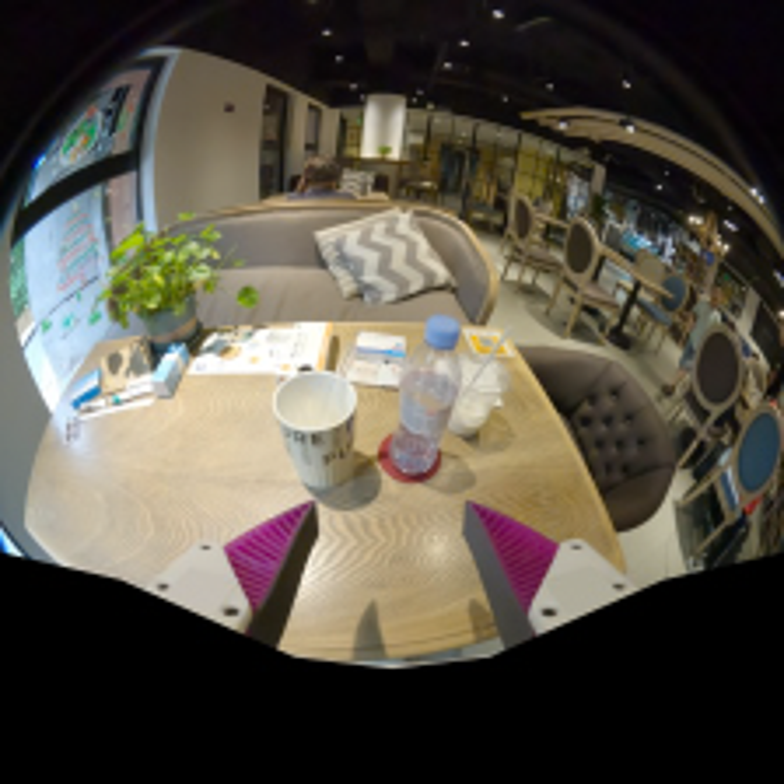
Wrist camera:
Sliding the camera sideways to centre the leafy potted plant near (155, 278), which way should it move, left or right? left
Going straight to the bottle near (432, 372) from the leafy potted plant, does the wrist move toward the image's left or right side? right
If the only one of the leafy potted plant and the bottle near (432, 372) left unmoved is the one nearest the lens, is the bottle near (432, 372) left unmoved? yes
